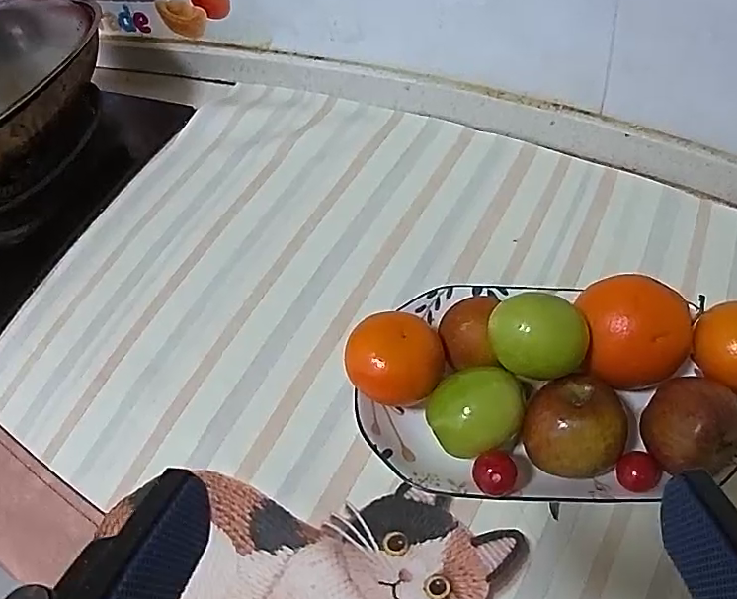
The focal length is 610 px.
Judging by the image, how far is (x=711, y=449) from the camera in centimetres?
30.8

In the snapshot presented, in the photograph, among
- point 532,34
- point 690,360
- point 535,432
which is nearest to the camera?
point 535,432

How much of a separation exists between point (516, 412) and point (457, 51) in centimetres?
35.9

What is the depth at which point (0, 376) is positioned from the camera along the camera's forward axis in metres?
0.488

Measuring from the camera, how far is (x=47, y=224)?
1.949ft

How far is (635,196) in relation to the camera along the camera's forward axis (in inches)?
20.07

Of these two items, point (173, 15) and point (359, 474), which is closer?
point (359, 474)

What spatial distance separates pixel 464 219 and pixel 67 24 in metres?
0.467

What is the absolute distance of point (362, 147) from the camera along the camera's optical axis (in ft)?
1.944

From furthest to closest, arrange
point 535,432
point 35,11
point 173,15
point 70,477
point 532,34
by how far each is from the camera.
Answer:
point 173,15 → point 35,11 → point 532,34 → point 70,477 → point 535,432

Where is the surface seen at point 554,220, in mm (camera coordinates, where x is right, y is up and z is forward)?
(161, 69, 505)

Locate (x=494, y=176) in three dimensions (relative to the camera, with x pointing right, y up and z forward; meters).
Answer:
(0.115, 0.114, 0.545)

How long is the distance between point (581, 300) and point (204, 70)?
0.564 m

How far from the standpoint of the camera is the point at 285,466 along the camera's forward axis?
0.408m

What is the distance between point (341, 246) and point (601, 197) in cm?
23.7

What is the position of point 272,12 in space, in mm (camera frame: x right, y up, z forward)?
(-111, 312, 606)

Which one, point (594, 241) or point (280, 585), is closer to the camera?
point (280, 585)

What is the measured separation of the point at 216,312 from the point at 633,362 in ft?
1.071

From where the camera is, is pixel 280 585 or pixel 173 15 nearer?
pixel 280 585

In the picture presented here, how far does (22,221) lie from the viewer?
1.906 feet

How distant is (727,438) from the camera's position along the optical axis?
0.310 meters

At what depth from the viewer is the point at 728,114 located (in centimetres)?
43.8

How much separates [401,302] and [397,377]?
118 mm
